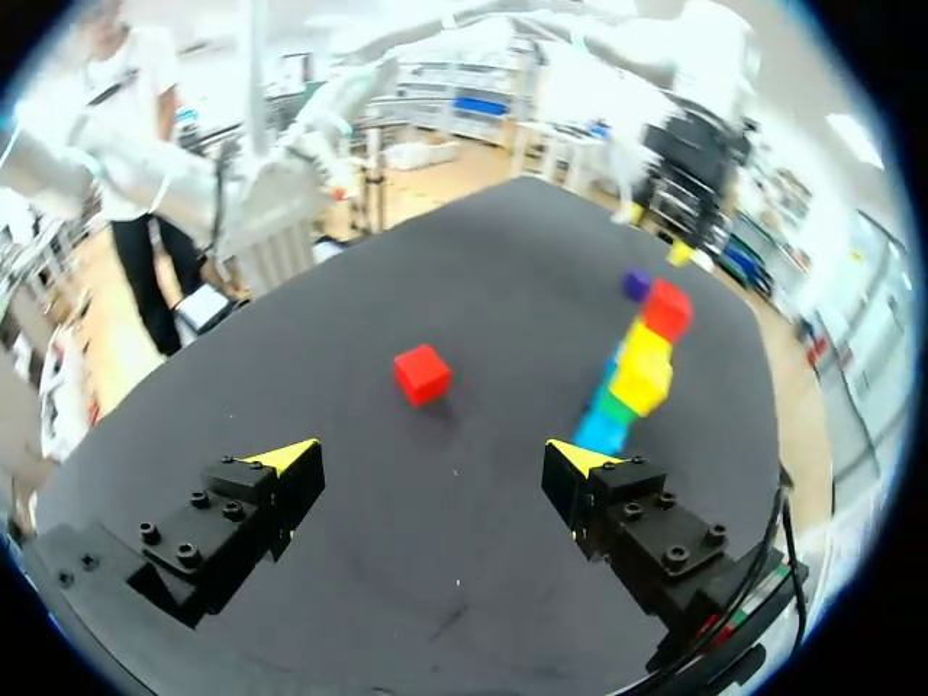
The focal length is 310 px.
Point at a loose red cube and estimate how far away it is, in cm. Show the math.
Location: (424, 373)
Edges: (411, 350), (435, 399)
Size in the image = √((435 - 411)² + (399 - 350)²) = 55 px
Real size ≈ 4.3 cm
Depth = focal length · real size / size in the image = 310 · 4.3 / 55 = 24.2 cm
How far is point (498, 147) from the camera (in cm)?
394.0
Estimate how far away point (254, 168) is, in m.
0.417
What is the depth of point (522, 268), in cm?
37.8
